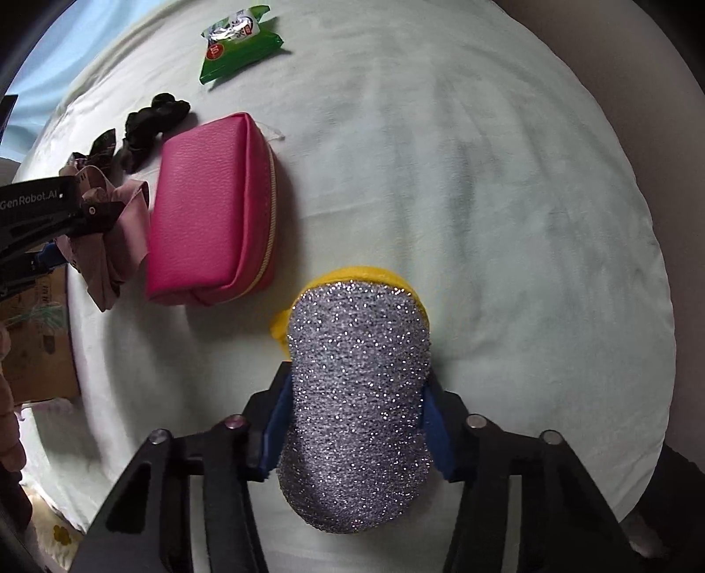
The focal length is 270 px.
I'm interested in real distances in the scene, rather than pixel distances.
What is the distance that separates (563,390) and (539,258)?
74 millimetres

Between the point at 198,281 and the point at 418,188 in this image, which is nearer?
the point at 198,281

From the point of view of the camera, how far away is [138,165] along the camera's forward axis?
14.6cm

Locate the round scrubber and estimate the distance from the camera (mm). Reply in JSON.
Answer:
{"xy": [357, 397], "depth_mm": 88}

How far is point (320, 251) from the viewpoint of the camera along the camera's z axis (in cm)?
12.7

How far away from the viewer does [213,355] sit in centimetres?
13.0

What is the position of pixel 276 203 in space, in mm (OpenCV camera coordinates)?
(-39, -50, 131)

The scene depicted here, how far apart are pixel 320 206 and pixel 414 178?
0.05 metres

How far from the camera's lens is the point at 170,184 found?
10.3 centimetres

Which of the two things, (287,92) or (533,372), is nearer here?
(533,372)

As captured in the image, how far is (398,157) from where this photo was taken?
0.13 metres

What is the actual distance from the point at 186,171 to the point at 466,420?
0.523 ft

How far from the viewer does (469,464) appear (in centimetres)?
6.1

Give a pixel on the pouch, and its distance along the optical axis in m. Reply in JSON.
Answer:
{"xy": [212, 212], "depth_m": 0.101}

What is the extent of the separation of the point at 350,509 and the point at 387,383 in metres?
0.05

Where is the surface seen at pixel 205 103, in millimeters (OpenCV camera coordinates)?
(-113, -152, 144)

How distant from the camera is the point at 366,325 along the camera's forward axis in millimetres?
91

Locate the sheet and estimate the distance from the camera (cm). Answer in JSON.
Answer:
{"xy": [485, 176], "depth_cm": 12.1}

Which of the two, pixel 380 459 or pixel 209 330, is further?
pixel 209 330

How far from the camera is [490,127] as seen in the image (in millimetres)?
121
